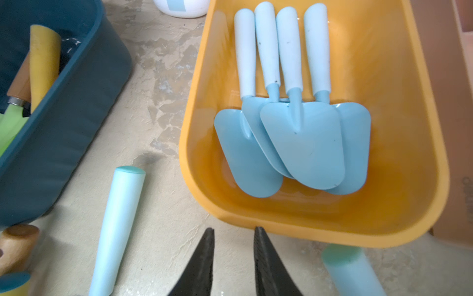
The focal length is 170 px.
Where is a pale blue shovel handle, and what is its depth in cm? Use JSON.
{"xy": [265, 14], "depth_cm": 19.1}
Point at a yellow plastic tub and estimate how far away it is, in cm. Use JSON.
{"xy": [383, 216], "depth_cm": 11.1}
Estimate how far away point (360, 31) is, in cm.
18.1
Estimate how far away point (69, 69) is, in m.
0.146
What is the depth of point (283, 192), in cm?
16.0
